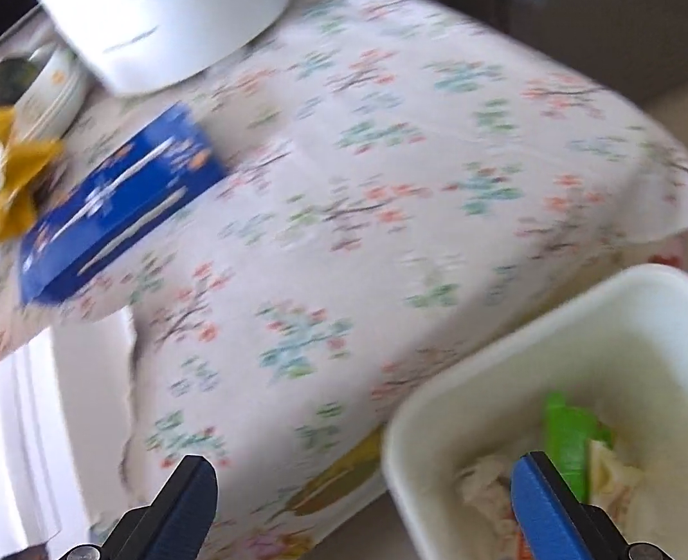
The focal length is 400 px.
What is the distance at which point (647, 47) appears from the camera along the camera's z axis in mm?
475

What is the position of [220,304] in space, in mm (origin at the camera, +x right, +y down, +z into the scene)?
(-74, 13, 263)

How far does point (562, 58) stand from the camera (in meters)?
0.437

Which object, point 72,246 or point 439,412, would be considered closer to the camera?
point 439,412

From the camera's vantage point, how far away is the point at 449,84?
0.304 m

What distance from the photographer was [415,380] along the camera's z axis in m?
0.228

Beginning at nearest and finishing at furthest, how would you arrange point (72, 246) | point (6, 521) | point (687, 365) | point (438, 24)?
1. point (6, 521)
2. point (687, 365)
3. point (72, 246)
4. point (438, 24)

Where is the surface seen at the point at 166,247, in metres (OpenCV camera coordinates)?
(-0.126, -0.025, 0.305)

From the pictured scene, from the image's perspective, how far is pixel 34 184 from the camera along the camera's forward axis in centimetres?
34.5

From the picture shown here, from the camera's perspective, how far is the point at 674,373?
25.7 centimetres

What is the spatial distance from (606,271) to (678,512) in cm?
22.3

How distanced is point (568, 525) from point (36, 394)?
0.295 metres

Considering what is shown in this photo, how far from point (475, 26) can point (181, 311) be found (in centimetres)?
32.4

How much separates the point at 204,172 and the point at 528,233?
0.218 meters

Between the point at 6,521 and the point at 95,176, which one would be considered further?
the point at 95,176

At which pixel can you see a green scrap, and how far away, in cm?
(568, 435), 30.4 cm

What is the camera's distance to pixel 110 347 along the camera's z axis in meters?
0.256

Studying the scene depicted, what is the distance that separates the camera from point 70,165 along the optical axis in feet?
1.301
